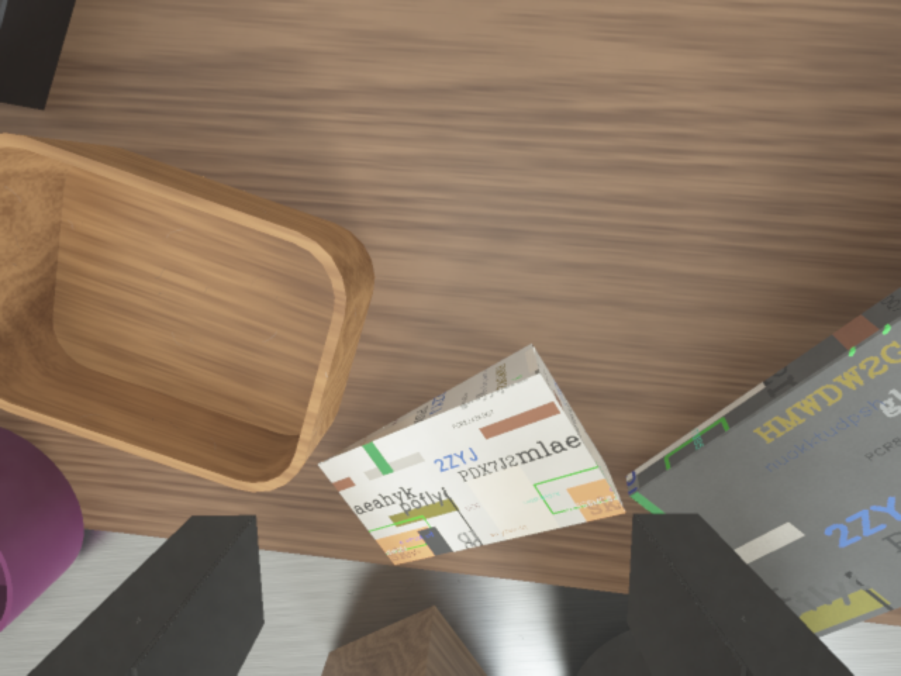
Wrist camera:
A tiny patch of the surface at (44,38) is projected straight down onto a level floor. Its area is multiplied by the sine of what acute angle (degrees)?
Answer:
About 0 deg
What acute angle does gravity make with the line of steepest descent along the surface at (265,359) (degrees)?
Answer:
About 90 deg
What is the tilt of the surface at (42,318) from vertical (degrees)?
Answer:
About 0 deg
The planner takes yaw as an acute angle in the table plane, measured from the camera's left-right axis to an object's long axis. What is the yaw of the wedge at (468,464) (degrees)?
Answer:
About 32 deg
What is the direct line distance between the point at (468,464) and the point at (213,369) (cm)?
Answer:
About 8.0 centimeters
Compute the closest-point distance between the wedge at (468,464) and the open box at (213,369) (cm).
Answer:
About 0.8 centimeters
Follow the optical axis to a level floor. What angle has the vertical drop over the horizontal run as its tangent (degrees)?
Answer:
About 73 deg
